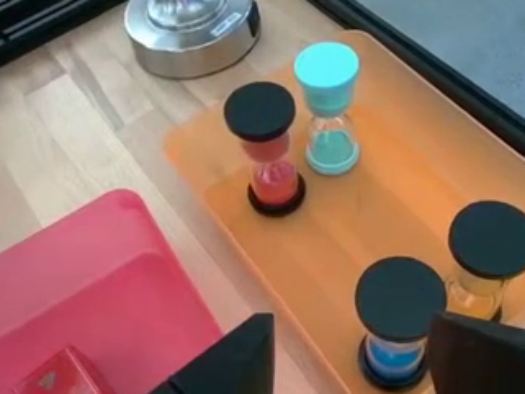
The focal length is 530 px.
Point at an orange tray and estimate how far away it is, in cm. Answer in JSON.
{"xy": [373, 214], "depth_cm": 41.5}
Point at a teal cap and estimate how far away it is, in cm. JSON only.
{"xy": [327, 61], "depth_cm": 36.4}
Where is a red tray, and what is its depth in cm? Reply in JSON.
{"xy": [87, 288], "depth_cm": 40.3}
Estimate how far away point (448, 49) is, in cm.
164.3
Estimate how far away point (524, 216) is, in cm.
28.9
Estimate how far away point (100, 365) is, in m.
0.372
